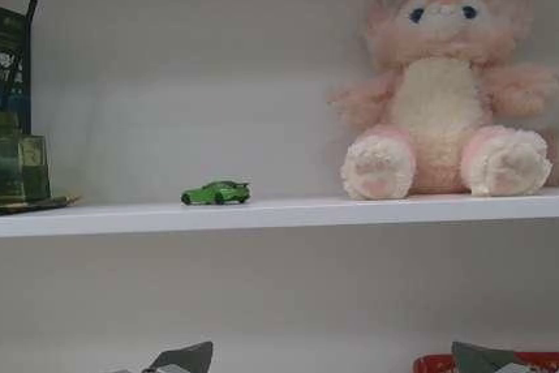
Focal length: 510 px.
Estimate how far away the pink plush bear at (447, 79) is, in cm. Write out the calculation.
Physical size ≈ 20.7 cm
Edges: (362, 82), (557, 76)
Apparent size = √((557 - 362)² + (82 - 76)²) = 195 px
Depth = focal length · physical size / apparent size = 510 · 20.7 / 195 = 54.1 cm
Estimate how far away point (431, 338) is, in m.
0.714
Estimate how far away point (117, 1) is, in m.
0.682
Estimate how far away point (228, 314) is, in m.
0.729
